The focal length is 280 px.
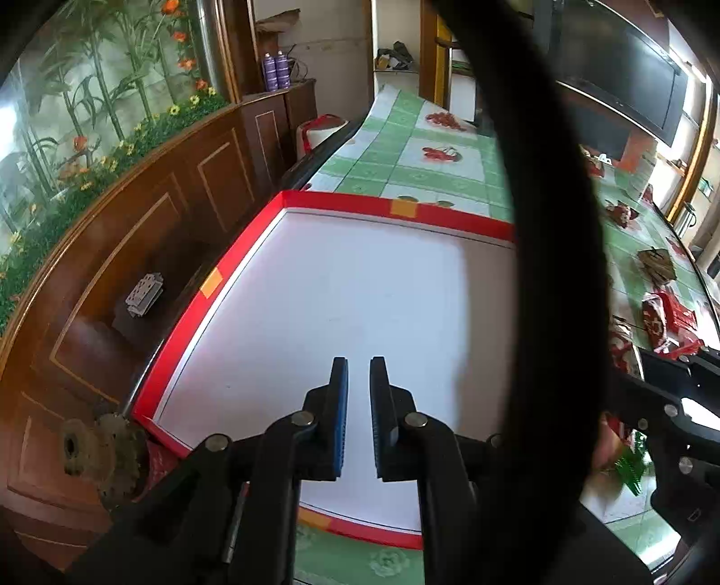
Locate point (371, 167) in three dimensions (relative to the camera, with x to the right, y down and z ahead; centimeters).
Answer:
(2.1, -19.0, 37.4)

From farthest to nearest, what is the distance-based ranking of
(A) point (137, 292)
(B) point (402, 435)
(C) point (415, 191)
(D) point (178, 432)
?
(A) point (137, 292), (C) point (415, 191), (D) point (178, 432), (B) point (402, 435)

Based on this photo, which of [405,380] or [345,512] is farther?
[405,380]

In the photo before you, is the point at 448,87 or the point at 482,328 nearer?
the point at 482,328

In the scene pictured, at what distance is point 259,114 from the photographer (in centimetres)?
106.7

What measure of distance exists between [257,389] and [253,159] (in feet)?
4.471

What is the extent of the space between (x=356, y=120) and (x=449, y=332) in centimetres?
50.8

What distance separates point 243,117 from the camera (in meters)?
1.023

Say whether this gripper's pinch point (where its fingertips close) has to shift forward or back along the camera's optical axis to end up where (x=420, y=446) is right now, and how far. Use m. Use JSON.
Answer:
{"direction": "back", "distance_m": 0.063}

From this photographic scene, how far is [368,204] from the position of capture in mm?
268

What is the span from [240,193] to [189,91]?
58.0 cm

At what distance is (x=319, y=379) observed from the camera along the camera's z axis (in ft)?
0.590

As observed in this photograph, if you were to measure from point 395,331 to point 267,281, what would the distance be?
119mm

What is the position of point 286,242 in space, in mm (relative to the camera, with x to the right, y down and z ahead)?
(-70, -53, 264)

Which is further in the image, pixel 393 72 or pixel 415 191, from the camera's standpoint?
pixel 393 72

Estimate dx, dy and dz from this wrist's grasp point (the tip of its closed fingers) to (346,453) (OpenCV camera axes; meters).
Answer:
(-0.006, 0.060, 0.019)

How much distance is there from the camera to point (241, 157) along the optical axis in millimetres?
1125

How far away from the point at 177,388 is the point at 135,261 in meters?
0.789

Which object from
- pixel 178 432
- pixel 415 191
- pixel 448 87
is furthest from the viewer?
pixel 448 87

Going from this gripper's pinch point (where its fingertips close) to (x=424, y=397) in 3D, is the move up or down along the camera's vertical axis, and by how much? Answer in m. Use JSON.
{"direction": "down", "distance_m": 0.031}

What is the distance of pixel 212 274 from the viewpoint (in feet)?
0.683

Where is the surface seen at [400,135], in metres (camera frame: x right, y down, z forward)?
(0.082, -0.309, 0.462)

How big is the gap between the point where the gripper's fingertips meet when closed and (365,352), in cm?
6.1

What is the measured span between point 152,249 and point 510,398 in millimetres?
1015

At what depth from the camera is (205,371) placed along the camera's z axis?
0.601ft

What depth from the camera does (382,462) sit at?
6.6cm

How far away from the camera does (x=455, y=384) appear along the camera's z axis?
0.172 meters
